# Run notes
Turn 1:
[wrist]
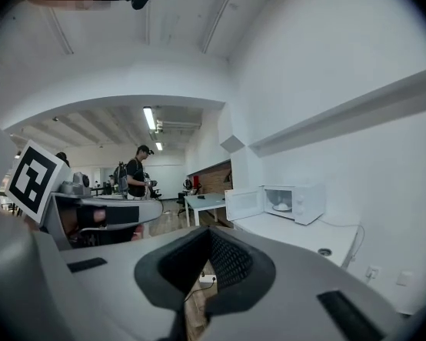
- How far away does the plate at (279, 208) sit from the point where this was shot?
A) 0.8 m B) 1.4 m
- A) 0.8 m
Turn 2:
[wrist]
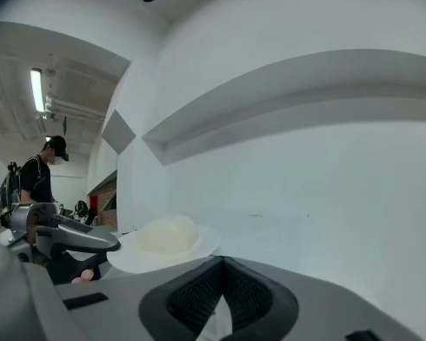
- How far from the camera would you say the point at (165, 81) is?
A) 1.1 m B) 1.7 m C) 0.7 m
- C) 0.7 m
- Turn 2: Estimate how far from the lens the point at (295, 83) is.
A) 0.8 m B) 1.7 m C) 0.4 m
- C) 0.4 m
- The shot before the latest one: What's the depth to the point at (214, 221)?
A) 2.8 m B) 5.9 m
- A) 2.8 m
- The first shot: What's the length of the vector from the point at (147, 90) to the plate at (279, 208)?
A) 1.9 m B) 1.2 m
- A) 1.9 m
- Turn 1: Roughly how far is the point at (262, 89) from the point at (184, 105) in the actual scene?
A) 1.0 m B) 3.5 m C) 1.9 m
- A) 1.0 m
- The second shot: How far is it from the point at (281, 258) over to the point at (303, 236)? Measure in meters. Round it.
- 0.1 m
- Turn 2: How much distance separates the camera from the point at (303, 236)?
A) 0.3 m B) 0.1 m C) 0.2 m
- A) 0.3 m
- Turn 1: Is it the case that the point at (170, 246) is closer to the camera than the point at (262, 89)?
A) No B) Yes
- B) Yes
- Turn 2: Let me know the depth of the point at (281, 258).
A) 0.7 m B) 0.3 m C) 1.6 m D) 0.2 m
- B) 0.3 m
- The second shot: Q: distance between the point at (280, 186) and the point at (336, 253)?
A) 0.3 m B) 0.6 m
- A) 0.3 m
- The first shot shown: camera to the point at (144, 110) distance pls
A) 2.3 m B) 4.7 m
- A) 2.3 m
